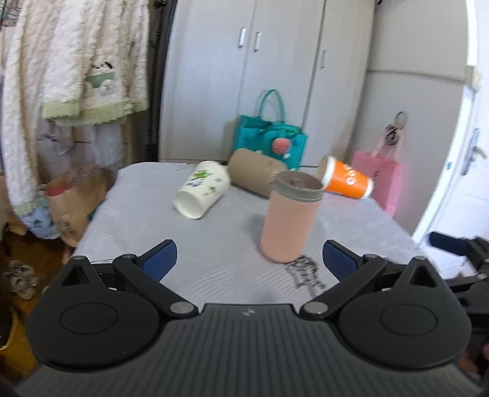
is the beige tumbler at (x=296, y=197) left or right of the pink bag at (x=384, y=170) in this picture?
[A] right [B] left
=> [B] left
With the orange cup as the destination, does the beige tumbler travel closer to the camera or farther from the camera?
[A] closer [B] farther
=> [B] farther
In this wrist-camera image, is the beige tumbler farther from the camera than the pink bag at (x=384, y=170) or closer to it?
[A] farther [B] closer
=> [B] closer
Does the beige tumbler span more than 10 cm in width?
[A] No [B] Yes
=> [A] No
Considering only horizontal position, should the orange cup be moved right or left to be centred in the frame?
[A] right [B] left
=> [B] left
